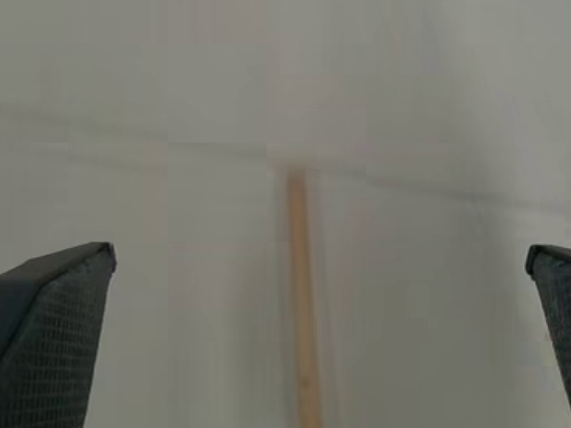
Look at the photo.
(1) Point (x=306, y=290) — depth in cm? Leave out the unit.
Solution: 23.1
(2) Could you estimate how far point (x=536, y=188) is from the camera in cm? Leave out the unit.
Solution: 25.9
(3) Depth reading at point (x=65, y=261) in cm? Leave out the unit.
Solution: 8.5
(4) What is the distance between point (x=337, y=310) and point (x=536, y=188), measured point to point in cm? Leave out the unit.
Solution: 10.2
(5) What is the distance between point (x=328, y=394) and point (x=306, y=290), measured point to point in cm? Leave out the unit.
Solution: 3.9
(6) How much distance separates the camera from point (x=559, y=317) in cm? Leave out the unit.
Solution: 9.5
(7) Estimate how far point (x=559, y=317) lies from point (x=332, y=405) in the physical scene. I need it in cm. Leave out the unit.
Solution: 13.0
